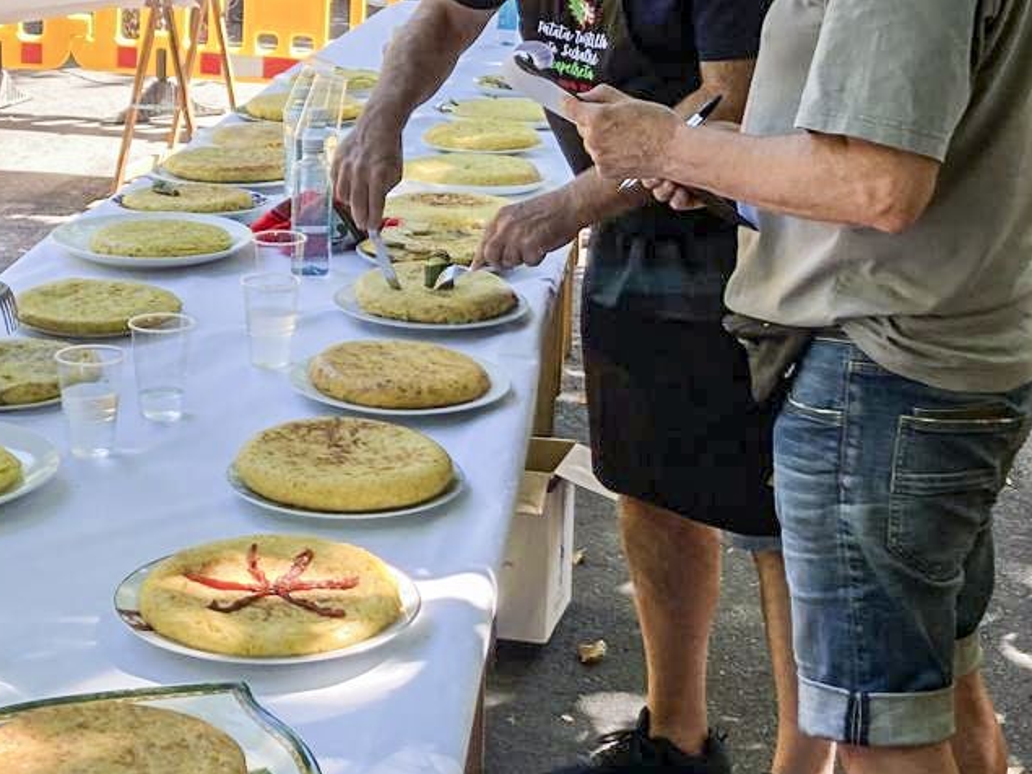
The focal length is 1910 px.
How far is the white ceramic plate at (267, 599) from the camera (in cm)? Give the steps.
Opposite edges: (114, 601), (423, 601)
Actual size ≈ 32.9 cm
Size in pixels = 423 − 114 = 309 px
Depth = focal length × actual size ÷ size in pixels = 1910 × 32.9 ÷ 309 = 203.4 cm
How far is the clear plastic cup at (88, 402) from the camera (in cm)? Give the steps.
Opposite edges: (88, 344), (88, 459)
Actual size ≈ 15.4 cm
Size in pixels = 459 − 344 = 115 px
Depth = focal length × actual size ÷ size in pixels = 1910 × 15.4 ÷ 115 = 255.8 cm
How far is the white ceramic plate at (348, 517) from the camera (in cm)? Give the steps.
Opposite edges: (233, 494), (466, 490)
Actual size ≈ 28.6 cm
Size in pixels = √((466 − 233)² + (494 − 490)²) = 233 px
Depth = focal length × actual size ÷ size in pixels = 1910 × 28.6 ÷ 233 = 234.4 cm
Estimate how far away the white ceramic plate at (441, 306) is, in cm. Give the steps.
Opposite edges: (334, 300), (526, 305)
Actual size ≈ 32.5 cm
Size in pixels = √((526 − 334)² + (305 − 300)²) = 192 px
Depth = focal length × actual size ÷ size in pixels = 1910 × 32.5 ÷ 192 = 323.3 cm
